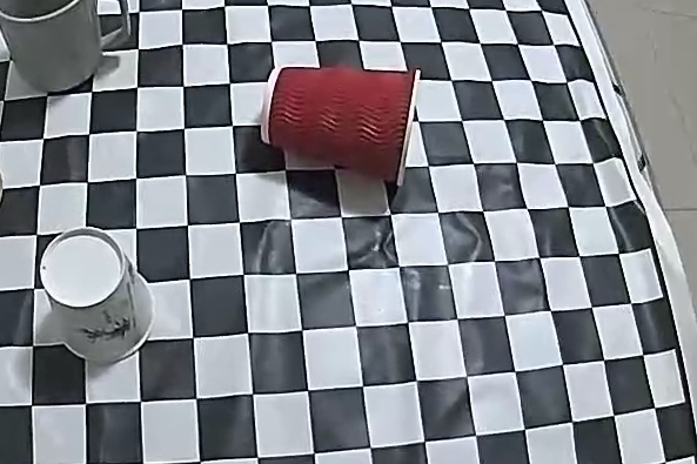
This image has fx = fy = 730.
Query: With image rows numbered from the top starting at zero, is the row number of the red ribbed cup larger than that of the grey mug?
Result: yes
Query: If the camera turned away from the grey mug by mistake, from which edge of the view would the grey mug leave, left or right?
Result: left
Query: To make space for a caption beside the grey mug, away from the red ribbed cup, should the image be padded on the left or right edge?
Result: left
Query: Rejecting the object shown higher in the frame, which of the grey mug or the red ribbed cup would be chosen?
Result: the red ribbed cup
